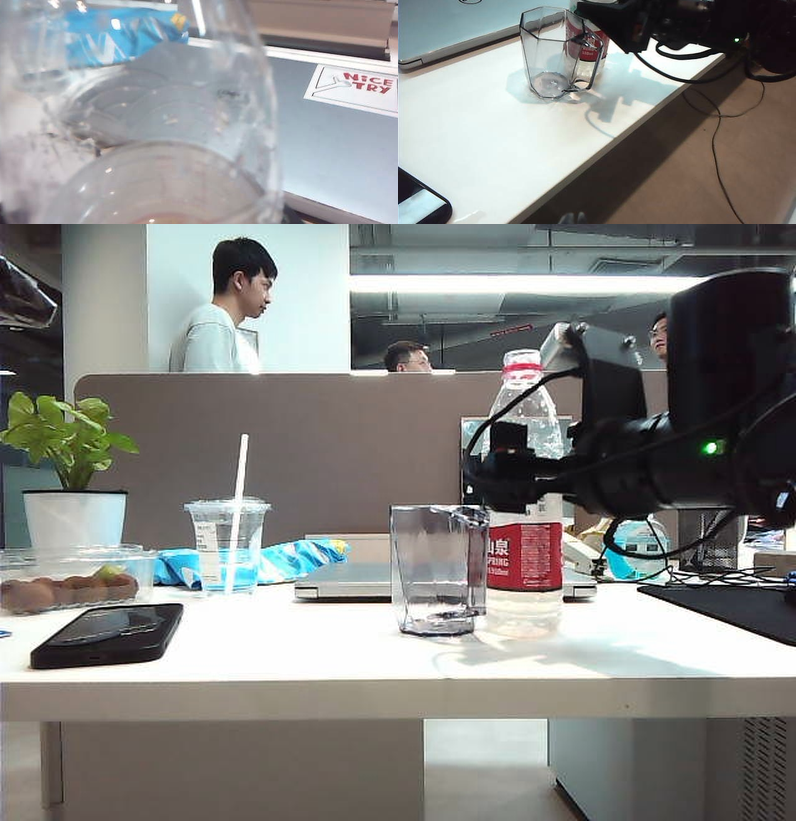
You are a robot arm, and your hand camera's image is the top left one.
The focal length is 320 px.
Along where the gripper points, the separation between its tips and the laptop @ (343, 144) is 14 cm.
